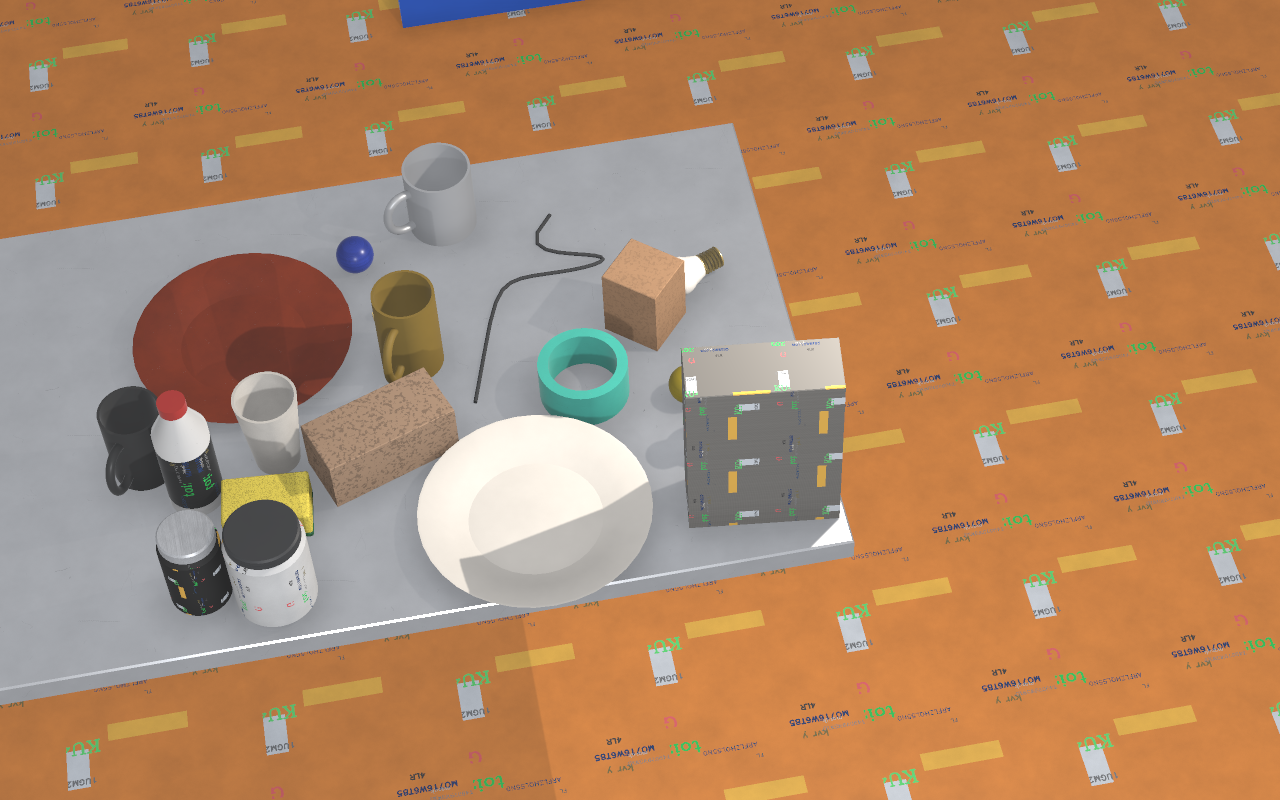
### From this vantage point, how far off is the mug seen at column 130, row 439? Reply in plain English.
8.8 ft or so.

### Can you tell how far the jar seen at column 193, row 562 is from the camera? Reply in plain English.
Close to 8.5 ft.

### Give the depth of the plate seen at column 534, row 511 relative to the camera. Reply in plain English.
The camera is 8.9 ft from the plate seen at column 534, row 511.

### What distance separates the box seen at column 763, row 431 from the camera? Reply in plain English.
8.5 ft from the camera.

### Find the depth of the surface at column 321, row 204. Reply in plain English.
About 9.9 ft from the camera.

### I want to know how far the surface at column 231, row 383 is from the camera. Reply in plain English.
9.3 ft, roughly.

